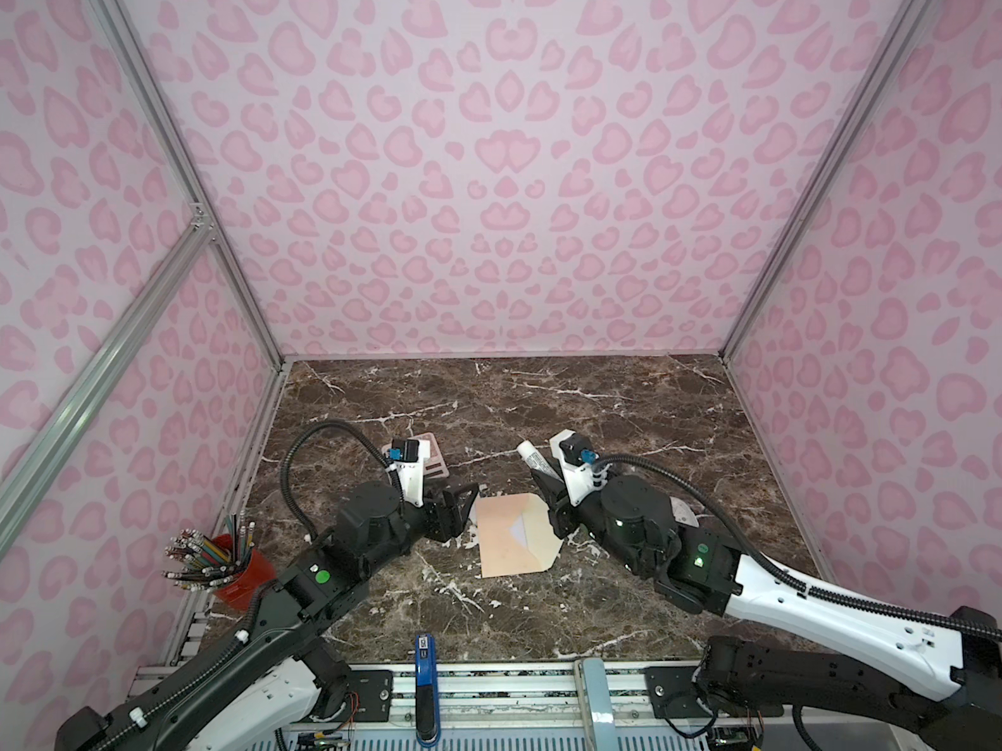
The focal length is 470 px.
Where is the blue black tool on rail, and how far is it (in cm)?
(425, 650), 75.6 cm
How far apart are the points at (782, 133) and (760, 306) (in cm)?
38.4
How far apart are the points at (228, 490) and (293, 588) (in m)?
0.62
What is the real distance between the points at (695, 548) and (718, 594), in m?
0.05
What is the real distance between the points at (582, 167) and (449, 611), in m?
0.86
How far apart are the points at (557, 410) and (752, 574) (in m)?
0.65
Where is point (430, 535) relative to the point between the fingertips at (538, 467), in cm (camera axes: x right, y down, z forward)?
-15.7, 8.7, -5.0
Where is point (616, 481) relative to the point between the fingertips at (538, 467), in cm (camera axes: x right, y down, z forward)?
6.5, -1.1, -17.5
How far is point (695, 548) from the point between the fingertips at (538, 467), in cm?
24.6
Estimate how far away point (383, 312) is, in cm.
116.7
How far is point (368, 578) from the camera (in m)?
0.56
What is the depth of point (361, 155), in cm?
89.4
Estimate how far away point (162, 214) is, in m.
0.85
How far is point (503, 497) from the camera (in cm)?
97.8
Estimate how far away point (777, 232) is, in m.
1.01
